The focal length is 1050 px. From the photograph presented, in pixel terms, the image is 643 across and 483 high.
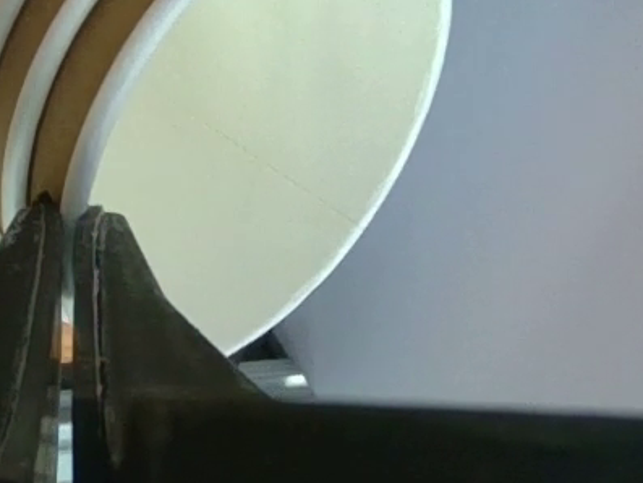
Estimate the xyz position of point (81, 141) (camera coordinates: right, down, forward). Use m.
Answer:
(-0.031, -0.013, 0.133)

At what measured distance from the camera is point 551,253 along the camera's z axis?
15.36 inches

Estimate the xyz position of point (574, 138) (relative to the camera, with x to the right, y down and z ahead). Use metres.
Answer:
(0.082, -0.036, 0.379)

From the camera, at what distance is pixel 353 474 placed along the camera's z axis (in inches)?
1.37

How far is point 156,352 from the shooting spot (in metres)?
0.092

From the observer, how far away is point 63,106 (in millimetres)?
135

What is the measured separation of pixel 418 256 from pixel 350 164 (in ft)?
0.801

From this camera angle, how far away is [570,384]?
15.35 inches

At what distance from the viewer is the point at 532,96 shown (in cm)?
39.0

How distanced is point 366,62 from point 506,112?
0.703 ft

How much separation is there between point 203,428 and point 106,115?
10.2 cm

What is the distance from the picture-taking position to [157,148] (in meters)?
0.204

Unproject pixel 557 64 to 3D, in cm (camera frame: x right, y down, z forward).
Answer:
(7.8, -6.2, 38.2)

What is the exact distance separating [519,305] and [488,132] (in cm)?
6.3

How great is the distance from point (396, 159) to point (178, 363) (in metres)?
0.117

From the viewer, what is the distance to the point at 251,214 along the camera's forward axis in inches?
8.06

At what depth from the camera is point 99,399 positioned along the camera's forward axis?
8.0 cm
